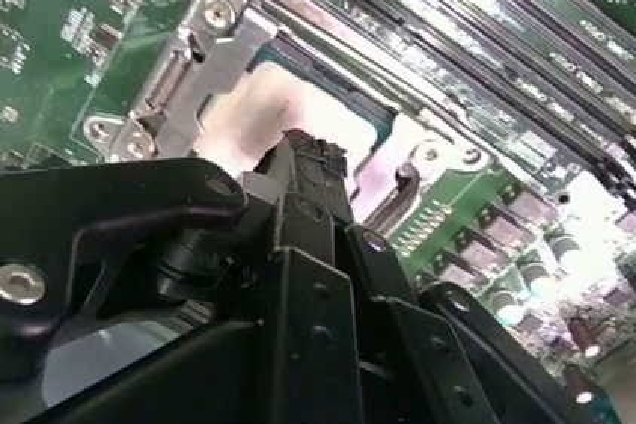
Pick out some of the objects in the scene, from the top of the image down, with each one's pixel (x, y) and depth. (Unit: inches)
cylindrical capacitor: [564, 248]; 7.0 in
cylindrical capacitor: [535, 275]; 7.2 in
cylindrical capacitor: [504, 304]; 7.5 in
cylindrical capacitor: [580, 332]; 7.7 in
cylindrical capacitor: [576, 380]; 8.1 in

